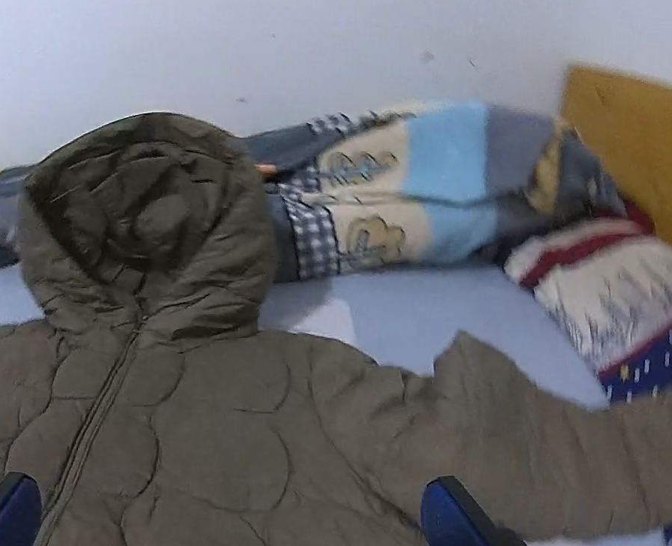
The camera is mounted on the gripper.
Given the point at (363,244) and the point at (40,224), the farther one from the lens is the point at (363,244).
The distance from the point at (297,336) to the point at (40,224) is 29 cm.
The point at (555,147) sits 63 cm from the camera.
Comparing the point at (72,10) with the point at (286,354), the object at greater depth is the point at (72,10).
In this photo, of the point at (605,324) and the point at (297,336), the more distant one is the point at (605,324).
